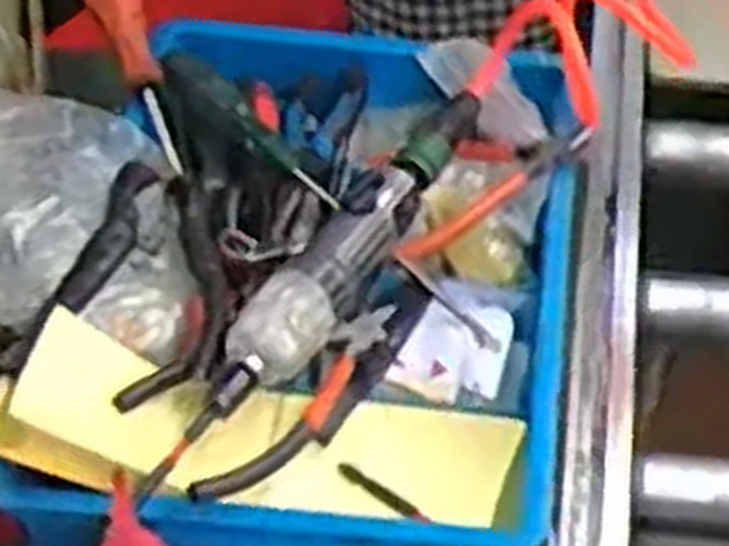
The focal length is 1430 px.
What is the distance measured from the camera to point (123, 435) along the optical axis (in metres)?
0.737

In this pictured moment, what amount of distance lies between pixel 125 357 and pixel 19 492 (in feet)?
0.280

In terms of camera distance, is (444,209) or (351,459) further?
(444,209)

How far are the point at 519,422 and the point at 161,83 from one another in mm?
320

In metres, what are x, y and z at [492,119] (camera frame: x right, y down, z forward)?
(0.078, -0.093, 0.864)

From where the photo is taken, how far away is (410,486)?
743mm

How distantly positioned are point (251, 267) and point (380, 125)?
16.1 centimetres

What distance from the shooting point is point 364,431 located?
74.9 centimetres

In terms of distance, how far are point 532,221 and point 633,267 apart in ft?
0.432

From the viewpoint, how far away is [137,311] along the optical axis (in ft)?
2.546

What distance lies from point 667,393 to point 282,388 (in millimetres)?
554

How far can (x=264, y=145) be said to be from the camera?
2.768 ft

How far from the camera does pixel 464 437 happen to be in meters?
0.733

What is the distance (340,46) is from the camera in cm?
92.5

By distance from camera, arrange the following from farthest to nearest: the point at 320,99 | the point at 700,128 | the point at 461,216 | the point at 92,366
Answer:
the point at 700,128
the point at 320,99
the point at 461,216
the point at 92,366

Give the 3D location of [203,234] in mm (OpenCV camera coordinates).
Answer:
(-88, -21, 791)

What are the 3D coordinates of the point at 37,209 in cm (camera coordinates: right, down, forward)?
(-17.8, -3.5, 79.8)

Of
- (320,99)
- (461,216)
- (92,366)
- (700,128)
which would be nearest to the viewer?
(92,366)

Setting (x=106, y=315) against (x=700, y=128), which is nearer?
(x=106, y=315)

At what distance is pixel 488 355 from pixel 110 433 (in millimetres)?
215

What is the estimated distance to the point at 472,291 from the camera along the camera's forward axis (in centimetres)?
81.2

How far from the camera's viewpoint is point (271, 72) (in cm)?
91.8

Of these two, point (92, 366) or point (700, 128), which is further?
point (700, 128)
